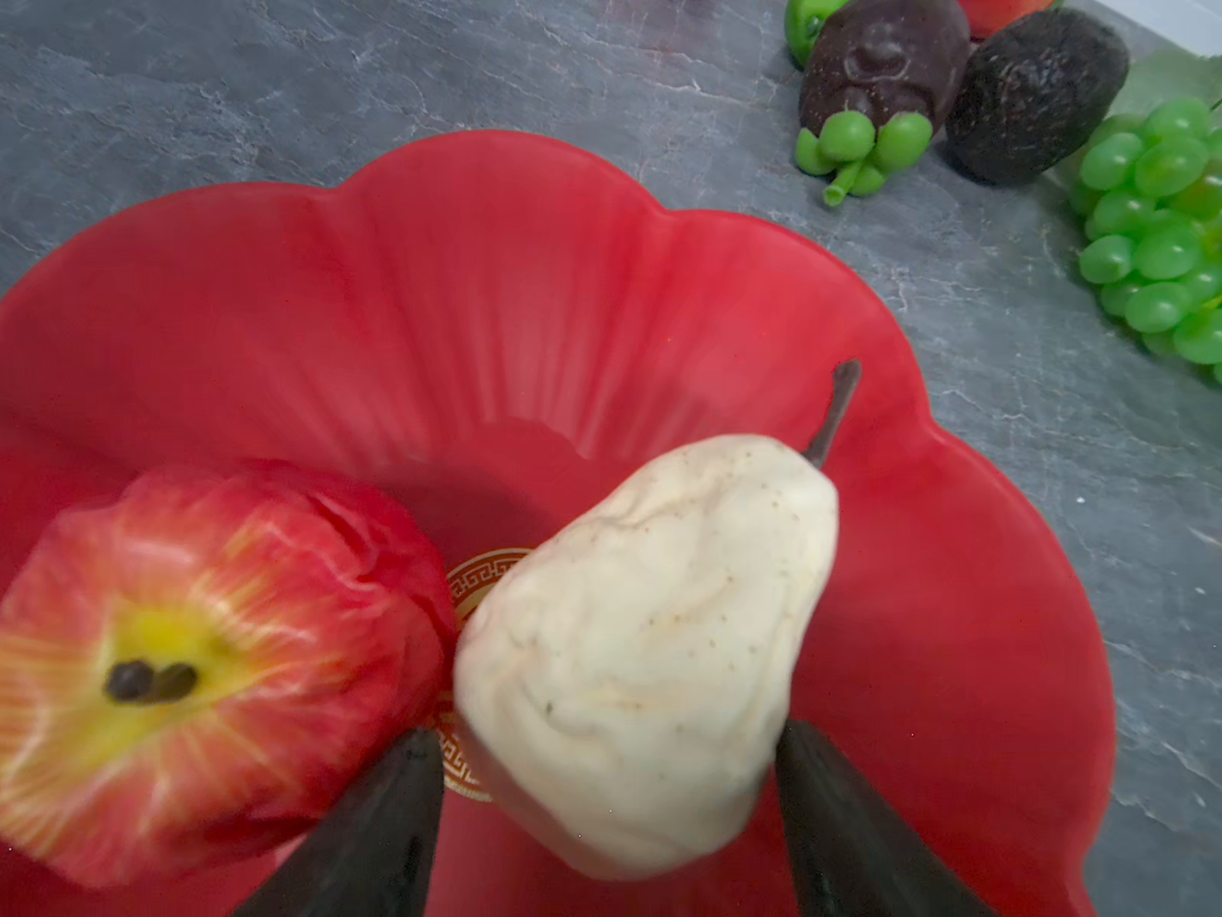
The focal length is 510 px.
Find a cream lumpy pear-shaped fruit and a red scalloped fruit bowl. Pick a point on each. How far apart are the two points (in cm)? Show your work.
Cream lumpy pear-shaped fruit: pixel (645, 635), depth: about 8.4 cm
Red scalloped fruit bowl: pixel (495, 262), depth: about 15.0 cm
Gap across the image: about 8.9 cm
Depth gap = 15.0 - 8.4 = 6.6 cm
Total distance = sqrt(gap across the image^2 + depth gap^2) = sqrt(8.9^2 + 6.6^2) = 11.1 cm
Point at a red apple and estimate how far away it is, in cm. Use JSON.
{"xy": [193, 659], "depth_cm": 7.4}
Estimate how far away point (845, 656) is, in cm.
13.9
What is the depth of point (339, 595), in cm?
8.2
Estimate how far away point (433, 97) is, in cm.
21.8
